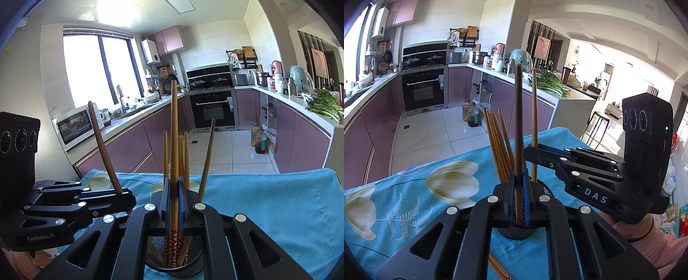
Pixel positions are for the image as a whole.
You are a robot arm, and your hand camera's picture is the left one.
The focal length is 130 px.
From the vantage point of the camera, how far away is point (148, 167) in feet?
3.996

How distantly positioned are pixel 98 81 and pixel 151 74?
1050 millimetres

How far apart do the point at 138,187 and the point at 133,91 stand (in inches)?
84.33

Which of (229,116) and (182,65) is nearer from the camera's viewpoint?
(229,116)

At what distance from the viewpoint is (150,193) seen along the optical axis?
330mm

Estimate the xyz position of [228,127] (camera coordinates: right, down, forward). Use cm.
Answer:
(100.2, -38.4, 223.0)

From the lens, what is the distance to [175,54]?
2.266m

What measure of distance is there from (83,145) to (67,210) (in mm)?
846

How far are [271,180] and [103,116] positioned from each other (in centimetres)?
148.4

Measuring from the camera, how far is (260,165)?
4.194ft

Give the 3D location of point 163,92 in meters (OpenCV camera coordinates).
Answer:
(-0.185, -1.140, 2.529)

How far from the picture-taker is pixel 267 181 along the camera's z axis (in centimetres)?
24.5

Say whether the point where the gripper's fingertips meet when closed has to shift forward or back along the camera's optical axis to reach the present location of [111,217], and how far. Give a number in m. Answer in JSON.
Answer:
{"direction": "back", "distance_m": 0.064}

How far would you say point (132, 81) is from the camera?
204.6 cm

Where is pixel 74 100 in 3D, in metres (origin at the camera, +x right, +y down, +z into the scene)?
(-1.084, -0.536, 1.079)

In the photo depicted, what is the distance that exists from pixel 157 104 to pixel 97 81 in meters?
0.889

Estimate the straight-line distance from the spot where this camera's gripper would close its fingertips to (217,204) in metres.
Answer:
0.176

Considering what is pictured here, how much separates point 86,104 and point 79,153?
0.423 m

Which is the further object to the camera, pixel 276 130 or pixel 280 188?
pixel 276 130

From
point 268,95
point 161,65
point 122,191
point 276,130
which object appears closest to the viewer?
point 122,191

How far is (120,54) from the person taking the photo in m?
1.687

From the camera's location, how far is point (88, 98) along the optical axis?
127.3 cm

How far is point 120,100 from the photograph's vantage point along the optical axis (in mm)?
1495

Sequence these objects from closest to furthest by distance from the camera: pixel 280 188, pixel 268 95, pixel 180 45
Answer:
1. pixel 280 188
2. pixel 268 95
3. pixel 180 45

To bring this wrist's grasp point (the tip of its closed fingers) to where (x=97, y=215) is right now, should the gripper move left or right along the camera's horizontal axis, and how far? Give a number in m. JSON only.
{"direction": "left", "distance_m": 0.059}

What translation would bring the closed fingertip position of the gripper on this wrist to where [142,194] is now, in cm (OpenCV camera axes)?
(-8.1, 8.6, 20.4)

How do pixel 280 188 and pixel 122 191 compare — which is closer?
pixel 122 191
